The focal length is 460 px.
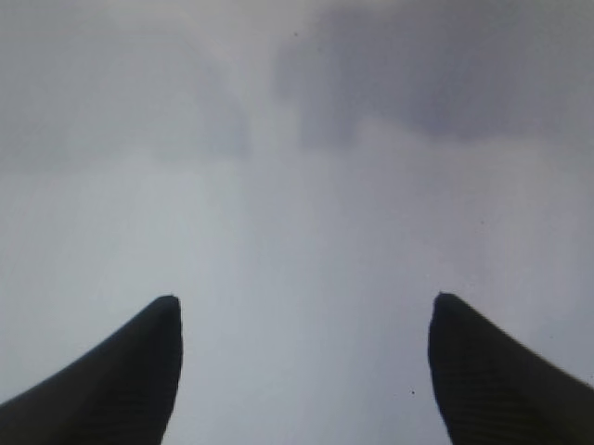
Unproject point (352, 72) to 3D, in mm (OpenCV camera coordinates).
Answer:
(26, -63, 213)

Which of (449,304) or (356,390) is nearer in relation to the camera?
(449,304)

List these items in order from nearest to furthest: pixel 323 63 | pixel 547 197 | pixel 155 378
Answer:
pixel 155 378, pixel 323 63, pixel 547 197

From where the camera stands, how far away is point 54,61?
0.204 m

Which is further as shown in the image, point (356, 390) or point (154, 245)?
point (356, 390)

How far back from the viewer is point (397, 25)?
0.209 m

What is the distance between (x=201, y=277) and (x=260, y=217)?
0.141ft

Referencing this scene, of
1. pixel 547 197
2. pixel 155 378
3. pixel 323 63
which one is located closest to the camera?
pixel 155 378

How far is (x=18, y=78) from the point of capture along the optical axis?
0.205m

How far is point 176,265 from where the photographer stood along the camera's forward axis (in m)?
0.228

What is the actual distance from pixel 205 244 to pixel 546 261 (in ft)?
0.576

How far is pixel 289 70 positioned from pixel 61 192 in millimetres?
121

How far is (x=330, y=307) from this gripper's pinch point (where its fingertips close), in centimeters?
12.0

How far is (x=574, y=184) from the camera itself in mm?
231

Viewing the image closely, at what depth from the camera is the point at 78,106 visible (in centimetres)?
20.9

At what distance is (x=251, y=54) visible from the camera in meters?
0.208

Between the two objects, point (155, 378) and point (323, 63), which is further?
point (323, 63)

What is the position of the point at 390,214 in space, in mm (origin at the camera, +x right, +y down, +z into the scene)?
(47, 4, 229)

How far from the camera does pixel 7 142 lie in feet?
0.690

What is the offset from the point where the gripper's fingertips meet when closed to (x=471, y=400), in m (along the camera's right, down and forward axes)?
(0.034, 0.008, -0.025)

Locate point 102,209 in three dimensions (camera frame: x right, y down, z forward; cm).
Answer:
(-9.3, 0.1, 22.0)

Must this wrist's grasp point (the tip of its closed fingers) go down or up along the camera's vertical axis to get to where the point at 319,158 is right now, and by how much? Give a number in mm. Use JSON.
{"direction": "up", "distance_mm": 56}

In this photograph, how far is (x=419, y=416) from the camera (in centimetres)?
25.5

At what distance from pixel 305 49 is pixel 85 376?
0.169 meters

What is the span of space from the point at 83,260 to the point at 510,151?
0.709 ft

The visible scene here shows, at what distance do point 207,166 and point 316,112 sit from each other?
0.058 m

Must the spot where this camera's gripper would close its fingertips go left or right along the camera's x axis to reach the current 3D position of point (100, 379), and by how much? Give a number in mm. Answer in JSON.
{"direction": "left", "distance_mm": 36}
